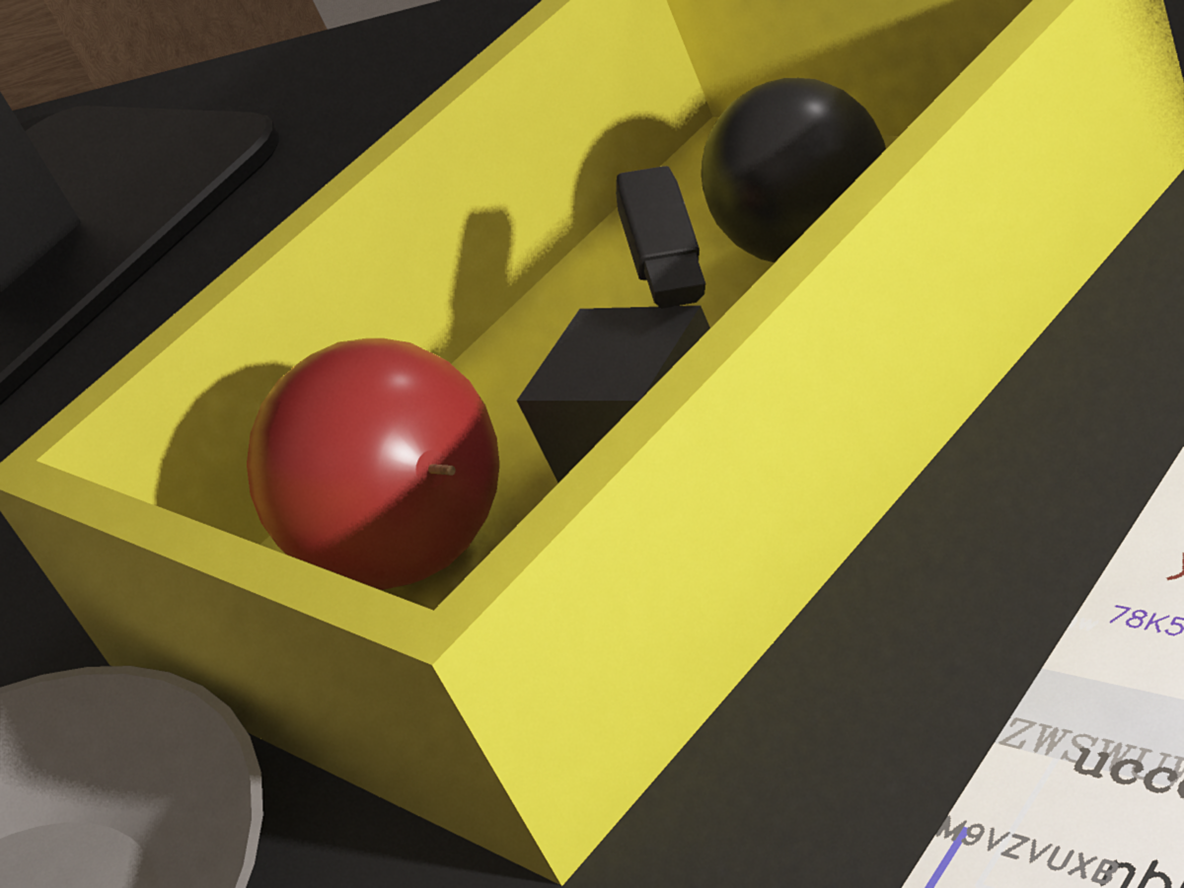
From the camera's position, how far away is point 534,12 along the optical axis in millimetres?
703

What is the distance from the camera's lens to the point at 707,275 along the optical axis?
0.676 meters

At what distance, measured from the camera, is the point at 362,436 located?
0.564m

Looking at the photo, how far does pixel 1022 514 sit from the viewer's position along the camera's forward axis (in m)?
0.538

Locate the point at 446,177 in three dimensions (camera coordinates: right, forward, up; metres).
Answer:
(-0.046, 0.677, 0.085)

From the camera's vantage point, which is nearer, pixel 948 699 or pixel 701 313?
pixel 948 699

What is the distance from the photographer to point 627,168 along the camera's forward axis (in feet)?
2.402

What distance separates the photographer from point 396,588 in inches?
23.99

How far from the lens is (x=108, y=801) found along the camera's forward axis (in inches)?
22.71

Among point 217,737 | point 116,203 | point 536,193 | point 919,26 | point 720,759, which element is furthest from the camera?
point 116,203

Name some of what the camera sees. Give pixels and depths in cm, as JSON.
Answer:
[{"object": "plug", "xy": [660, 236], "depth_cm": 59.4}]

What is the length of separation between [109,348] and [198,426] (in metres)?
0.186

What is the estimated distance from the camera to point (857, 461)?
547mm

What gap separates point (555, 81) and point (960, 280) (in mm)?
193

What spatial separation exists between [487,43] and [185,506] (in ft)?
1.064

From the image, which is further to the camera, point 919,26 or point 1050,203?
point 919,26

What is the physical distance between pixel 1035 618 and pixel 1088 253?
13.9cm

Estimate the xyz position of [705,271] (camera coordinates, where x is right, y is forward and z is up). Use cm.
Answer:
(3.6, 67.8, 5.5)
